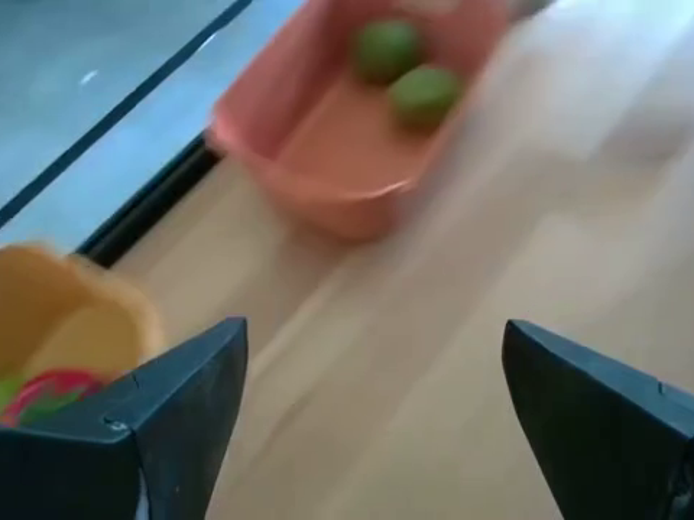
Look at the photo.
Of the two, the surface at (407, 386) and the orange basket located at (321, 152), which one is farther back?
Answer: orange basket located at (321, 152)
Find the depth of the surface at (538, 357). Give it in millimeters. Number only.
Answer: 91
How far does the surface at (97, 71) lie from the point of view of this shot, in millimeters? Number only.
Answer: 1772
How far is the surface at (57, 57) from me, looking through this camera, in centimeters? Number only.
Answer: 185.1
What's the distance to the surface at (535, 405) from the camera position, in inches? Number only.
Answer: 3.7
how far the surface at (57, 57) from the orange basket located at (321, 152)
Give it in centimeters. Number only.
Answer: 202.0
